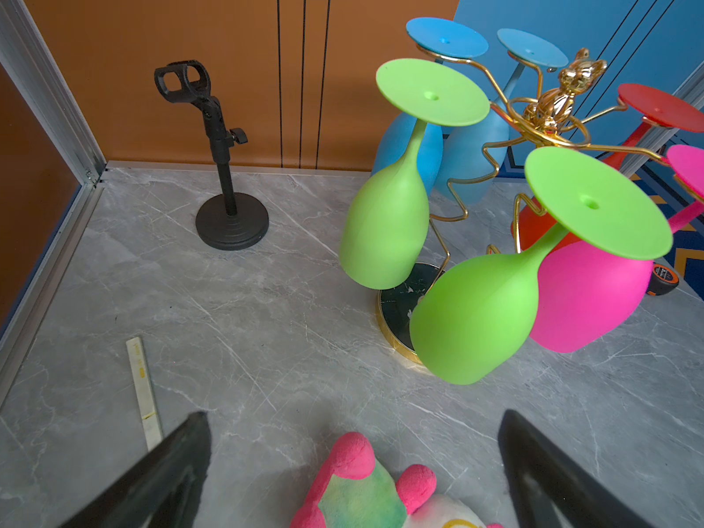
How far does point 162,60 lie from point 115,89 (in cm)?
9.5

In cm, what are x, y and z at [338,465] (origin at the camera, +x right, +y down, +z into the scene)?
(-1.2, 17.1, 27.3)

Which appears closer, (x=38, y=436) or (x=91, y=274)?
(x=38, y=436)

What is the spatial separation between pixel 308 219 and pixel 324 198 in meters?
0.064

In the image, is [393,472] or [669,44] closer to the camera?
[393,472]

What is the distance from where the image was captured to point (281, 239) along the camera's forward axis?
496 millimetres

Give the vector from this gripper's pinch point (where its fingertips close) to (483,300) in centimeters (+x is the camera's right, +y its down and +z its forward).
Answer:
(9.0, -2.6, 10.8)

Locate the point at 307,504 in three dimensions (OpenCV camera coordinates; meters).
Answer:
(-0.040, 0.203, 0.271)

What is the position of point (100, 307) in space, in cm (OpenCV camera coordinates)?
(-32.3, 5.1, 38.6)

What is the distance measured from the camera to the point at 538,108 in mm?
226

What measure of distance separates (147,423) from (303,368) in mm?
170

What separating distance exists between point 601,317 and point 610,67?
0.604 metres

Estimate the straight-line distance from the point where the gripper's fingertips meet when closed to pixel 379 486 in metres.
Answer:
0.232

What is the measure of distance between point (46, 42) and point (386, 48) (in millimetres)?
496

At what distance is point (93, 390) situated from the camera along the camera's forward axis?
0.334m

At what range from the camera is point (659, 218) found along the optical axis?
14.9 centimetres

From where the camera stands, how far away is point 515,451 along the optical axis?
0.284 feet

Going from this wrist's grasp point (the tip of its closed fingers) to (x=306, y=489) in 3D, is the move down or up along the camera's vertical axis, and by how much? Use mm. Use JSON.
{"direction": "down", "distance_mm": 171}

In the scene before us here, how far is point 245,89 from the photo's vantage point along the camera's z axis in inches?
19.90

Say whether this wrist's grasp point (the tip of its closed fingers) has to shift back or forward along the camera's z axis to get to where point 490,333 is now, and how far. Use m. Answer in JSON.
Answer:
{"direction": "forward", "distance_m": 0.110}

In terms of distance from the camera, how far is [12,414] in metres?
0.311

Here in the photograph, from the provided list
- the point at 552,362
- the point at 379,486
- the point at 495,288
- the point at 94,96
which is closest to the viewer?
the point at 495,288

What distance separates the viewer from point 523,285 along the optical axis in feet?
0.632

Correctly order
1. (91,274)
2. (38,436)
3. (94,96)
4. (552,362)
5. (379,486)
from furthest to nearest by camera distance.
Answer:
1. (94,96)
2. (552,362)
3. (91,274)
4. (38,436)
5. (379,486)

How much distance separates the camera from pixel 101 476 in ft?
0.969

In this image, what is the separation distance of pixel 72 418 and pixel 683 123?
0.627 m
